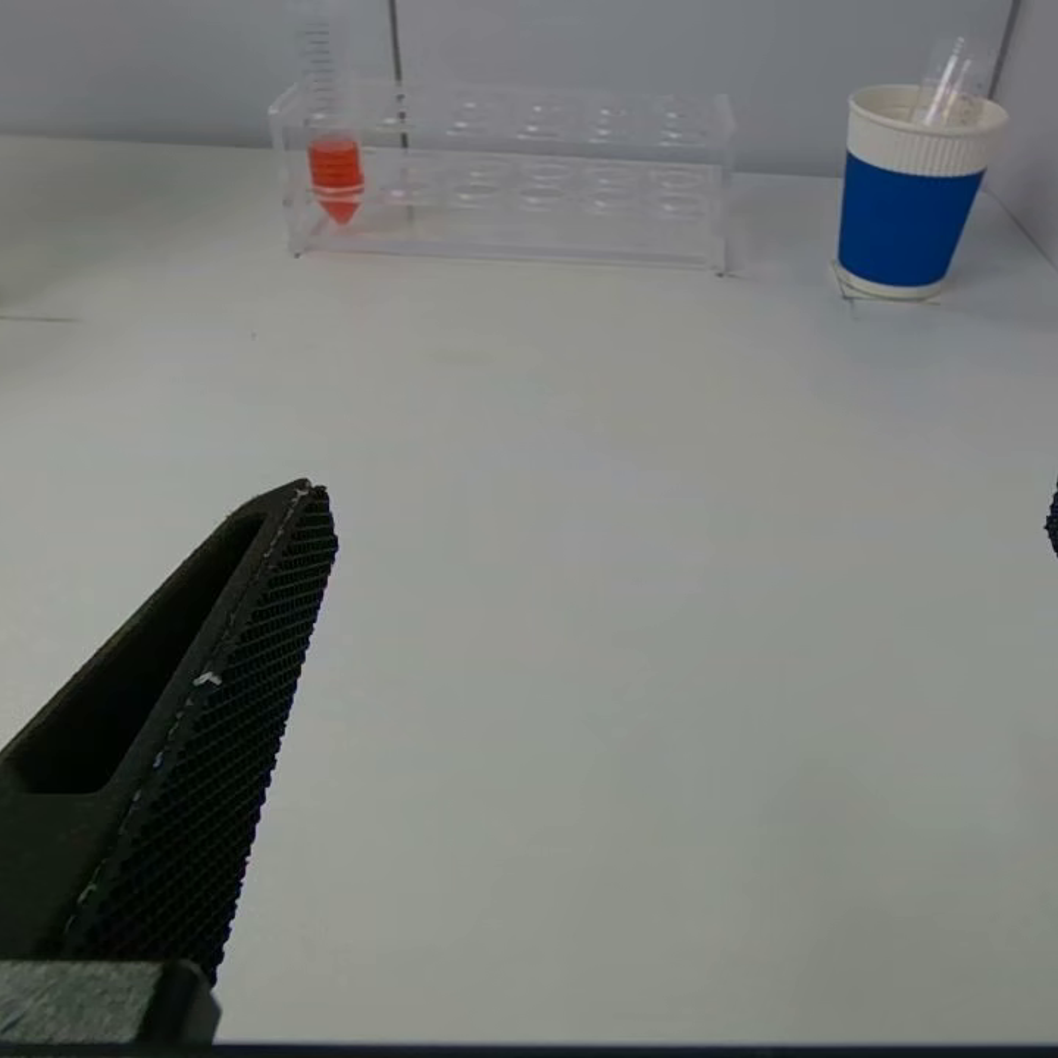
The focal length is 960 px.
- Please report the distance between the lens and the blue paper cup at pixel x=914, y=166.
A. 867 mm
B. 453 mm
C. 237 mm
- B.
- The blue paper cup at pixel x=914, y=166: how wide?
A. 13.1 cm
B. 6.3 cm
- B.
